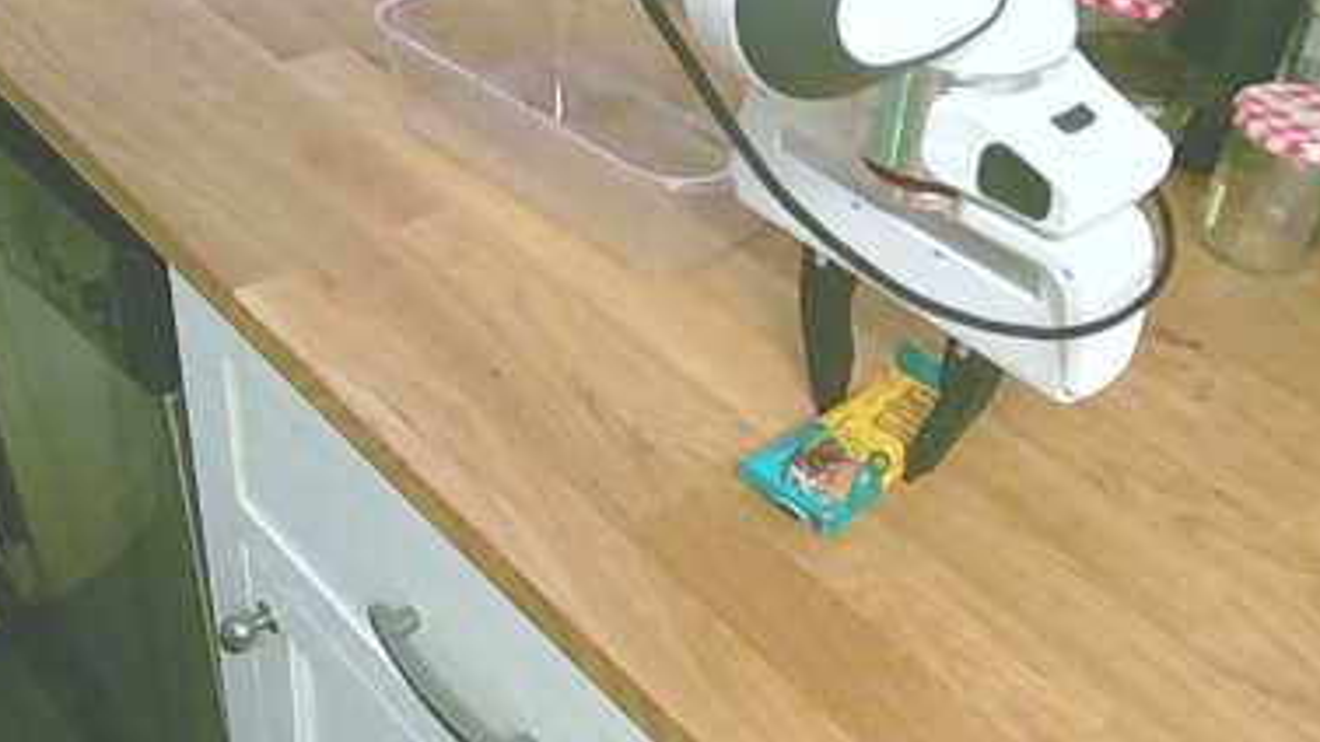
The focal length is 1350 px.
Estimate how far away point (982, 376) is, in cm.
56.8
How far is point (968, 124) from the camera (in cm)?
49.1
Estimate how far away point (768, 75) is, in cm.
42.7
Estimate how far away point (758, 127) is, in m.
0.61
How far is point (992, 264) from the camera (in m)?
0.53
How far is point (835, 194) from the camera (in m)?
0.59
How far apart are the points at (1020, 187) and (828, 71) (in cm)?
10.7
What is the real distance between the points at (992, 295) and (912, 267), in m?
0.04
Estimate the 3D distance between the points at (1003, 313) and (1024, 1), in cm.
12.7
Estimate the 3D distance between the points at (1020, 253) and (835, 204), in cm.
9.4
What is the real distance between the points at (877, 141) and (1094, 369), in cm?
12.0
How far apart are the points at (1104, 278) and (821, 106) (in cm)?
14.2
